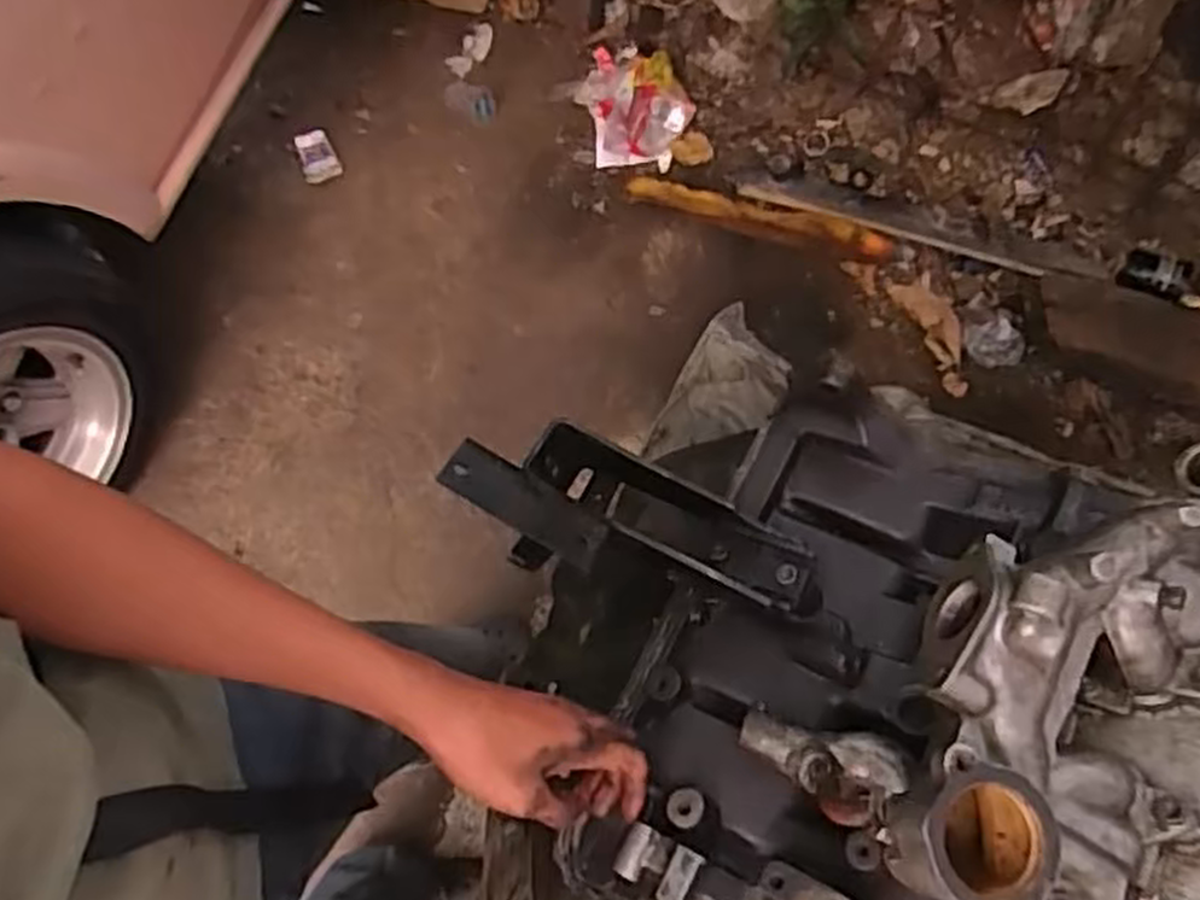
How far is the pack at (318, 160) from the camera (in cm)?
158.4
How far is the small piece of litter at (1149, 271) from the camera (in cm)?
134.2
